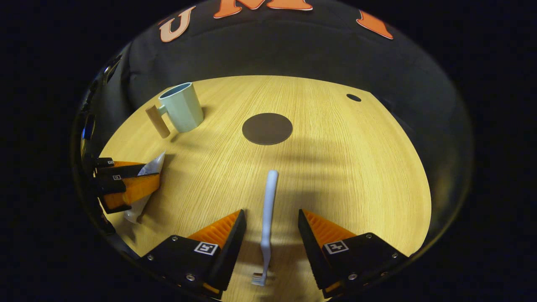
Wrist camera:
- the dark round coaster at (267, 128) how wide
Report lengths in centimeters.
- 9.0 centimeters wide.
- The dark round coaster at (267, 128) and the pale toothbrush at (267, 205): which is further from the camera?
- The dark round coaster is further away.
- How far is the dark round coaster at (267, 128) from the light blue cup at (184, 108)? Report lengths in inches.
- 6.4 inches or so.
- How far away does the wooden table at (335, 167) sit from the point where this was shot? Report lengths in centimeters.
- About 18.1 centimeters from the camera.
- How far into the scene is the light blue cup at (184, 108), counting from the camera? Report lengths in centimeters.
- That's 19.7 centimeters.
